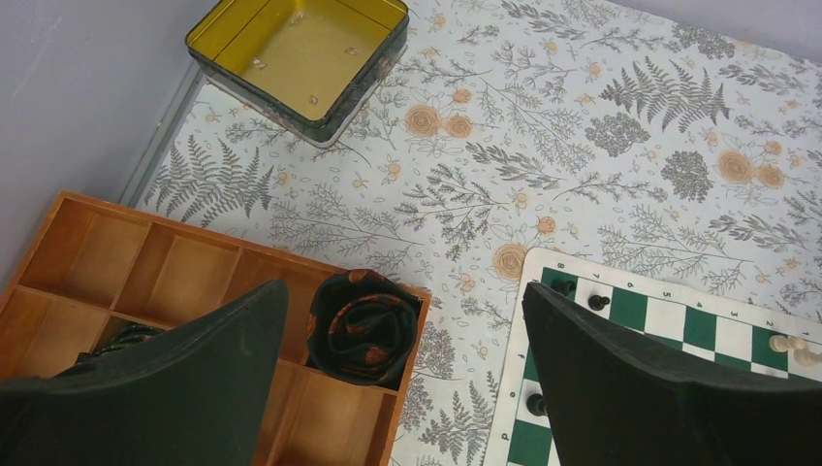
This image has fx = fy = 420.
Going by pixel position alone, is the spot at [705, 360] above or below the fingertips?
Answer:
Below
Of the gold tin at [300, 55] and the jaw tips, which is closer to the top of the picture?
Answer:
The gold tin at [300, 55]
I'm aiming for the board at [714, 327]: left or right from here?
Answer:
Right
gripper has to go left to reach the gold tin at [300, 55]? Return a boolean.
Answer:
True
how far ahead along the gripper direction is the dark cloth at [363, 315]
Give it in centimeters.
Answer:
9.3 centimeters
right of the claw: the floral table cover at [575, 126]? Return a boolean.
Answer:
True
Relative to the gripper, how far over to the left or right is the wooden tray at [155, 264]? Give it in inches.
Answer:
9.4 inches left
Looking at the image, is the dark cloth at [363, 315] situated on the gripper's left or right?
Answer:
Left
